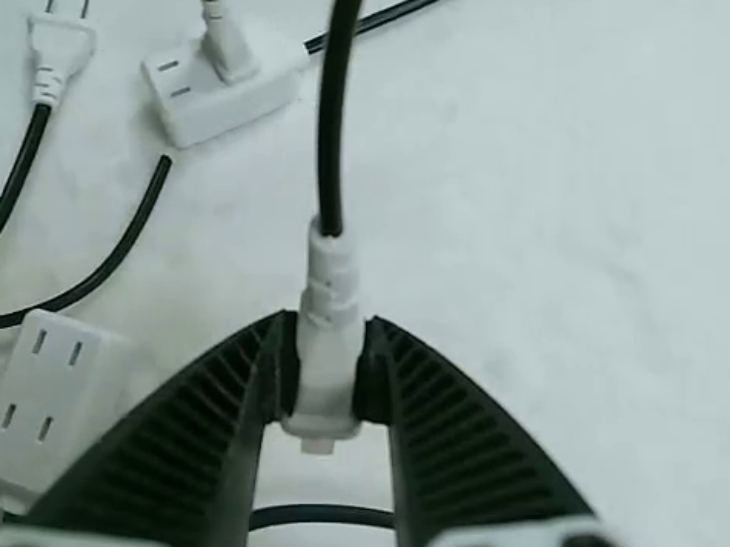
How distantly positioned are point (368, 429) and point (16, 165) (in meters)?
0.150

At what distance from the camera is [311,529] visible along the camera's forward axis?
8.01 inches

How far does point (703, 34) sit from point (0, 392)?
0.258m

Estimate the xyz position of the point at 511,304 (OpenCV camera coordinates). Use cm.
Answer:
(4.5, 1.0, 22.0)

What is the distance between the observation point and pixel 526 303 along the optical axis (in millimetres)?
220

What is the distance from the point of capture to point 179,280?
0.228 m

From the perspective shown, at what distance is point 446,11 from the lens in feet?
0.838

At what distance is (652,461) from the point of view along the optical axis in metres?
0.204

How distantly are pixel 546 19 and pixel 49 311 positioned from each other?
19.8cm

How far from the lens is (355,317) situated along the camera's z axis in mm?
123

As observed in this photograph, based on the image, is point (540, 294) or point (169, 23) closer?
point (540, 294)

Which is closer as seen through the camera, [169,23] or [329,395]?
[329,395]

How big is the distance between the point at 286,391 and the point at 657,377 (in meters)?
0.131

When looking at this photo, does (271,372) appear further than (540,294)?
No

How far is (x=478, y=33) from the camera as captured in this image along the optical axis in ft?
0.826

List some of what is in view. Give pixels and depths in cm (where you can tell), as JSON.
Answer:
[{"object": "held plug", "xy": [320, 391], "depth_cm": 12.7}, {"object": "black cable", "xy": [345, 62]}, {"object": "plugged socket", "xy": [222, 86], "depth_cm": 22.5}, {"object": "spare plug", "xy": [60, 40], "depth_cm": 25.1}]

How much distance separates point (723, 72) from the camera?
24.1 centimetres

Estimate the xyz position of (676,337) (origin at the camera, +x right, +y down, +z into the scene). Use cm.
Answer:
(9.3, 1.9, 21.4)
